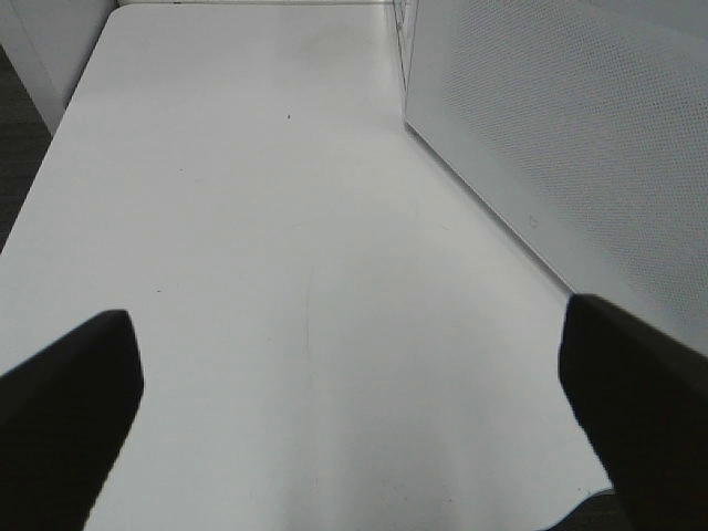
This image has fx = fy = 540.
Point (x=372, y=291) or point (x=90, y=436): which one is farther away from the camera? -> Point (x=372, y=291).
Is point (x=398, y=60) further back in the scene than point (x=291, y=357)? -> Yes.
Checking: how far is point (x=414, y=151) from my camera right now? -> 542mm.
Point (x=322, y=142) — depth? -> 549mm.
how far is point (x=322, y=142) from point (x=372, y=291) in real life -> 185mm.
